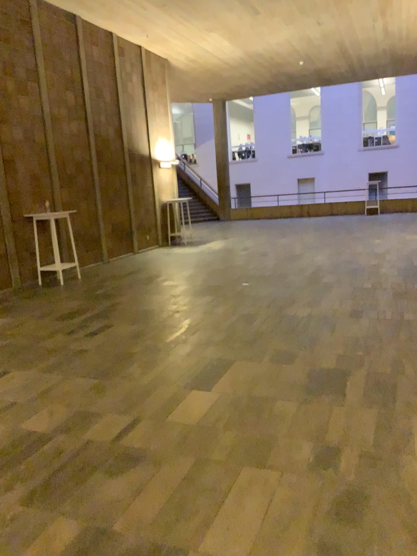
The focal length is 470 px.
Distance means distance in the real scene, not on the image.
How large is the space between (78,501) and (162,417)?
836mm

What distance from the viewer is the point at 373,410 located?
112 inches

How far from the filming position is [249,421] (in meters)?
2.80

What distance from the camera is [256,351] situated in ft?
12.9

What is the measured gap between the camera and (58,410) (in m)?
3.13

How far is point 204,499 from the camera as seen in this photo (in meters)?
2.13

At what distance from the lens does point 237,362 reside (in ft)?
12.2

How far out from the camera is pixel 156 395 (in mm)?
3242

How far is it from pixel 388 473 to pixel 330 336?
1.98 meters

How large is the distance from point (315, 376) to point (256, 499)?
142 centimetres

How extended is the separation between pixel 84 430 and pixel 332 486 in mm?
1492

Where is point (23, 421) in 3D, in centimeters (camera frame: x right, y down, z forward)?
(-119, 97, 302)

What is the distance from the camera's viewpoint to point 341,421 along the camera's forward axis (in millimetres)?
2734

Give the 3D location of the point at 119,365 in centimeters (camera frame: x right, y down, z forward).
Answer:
(-73, 77, 386)

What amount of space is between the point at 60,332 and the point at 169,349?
4.69 ft

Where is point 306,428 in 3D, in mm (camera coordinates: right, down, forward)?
(571, 902, 2689)

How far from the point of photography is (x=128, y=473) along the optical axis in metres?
2.37
